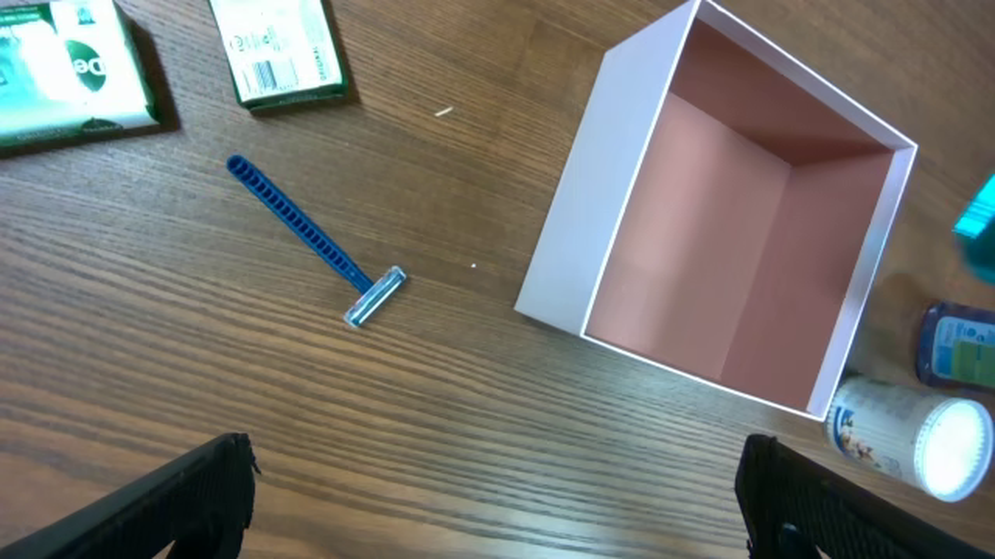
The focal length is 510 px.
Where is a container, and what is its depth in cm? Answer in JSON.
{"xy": [703, 266], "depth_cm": 38.7}
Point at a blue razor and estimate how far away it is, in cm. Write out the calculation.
Pixel: (375, 292)
Edge pixels: (233, 155), (381, 303)
Size in pixels = √((381 − 233)² + (303 − 155)²) = 209 px
True size ≈ 11.5 cm
Depth = focal length × true size ÷ size in pixels = 510 × 11.5 ÷ 209 = 28.1 cm
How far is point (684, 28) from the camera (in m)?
0.258
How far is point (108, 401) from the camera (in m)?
0.268
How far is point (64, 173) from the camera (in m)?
0.254
